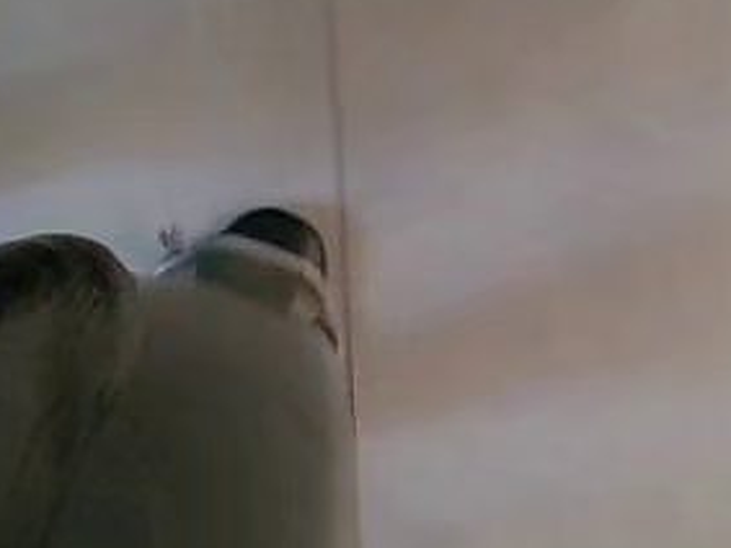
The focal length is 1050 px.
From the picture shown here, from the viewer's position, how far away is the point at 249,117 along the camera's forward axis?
0.589 metres

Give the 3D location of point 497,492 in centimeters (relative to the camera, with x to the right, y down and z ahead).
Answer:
(7.6, 12.6, 62.0)

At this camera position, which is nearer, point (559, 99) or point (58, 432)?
point (58, 432)

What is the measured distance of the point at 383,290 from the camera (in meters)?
0.602

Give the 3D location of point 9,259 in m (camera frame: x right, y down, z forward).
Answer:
(-0.029, -0.001, 0.085)

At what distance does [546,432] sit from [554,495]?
0.037 meters

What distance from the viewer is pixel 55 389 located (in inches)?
3.37

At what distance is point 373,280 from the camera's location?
60.1 centimetres

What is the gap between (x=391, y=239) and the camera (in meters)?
0.597

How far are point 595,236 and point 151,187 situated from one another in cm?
25.4

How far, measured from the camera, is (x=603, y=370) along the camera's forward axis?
0.612 m

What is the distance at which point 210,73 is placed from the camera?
0.585 m

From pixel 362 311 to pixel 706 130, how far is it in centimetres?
22.0

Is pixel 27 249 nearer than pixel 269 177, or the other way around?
pixel 27 249

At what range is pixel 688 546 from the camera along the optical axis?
2.093ft

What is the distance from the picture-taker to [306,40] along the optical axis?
58.5 cm

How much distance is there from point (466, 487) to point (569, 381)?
0.281 feet

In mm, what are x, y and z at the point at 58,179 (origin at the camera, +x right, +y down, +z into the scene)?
(-174, -54, 588)

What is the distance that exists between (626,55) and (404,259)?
170 mm

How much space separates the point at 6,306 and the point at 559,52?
0.543 m
